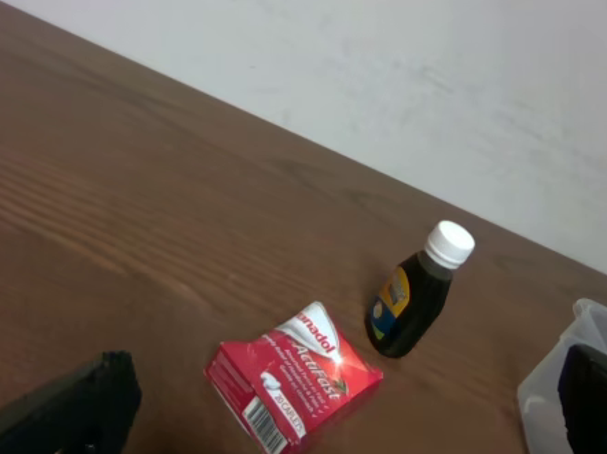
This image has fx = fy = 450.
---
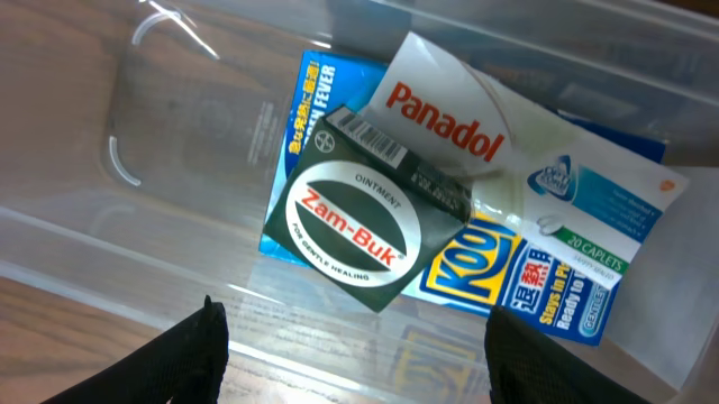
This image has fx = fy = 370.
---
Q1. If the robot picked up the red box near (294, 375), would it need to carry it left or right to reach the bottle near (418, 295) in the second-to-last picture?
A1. Right.

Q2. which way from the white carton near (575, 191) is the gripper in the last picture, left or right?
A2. Left.

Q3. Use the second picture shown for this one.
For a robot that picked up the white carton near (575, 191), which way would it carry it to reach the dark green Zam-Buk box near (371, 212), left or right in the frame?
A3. Left.

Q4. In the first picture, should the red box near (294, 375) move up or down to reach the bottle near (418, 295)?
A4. Up.

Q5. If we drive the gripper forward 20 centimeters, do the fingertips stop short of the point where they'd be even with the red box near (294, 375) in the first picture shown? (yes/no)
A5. No.

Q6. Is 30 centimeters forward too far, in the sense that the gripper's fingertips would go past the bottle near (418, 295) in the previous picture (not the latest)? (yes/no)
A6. Yes.

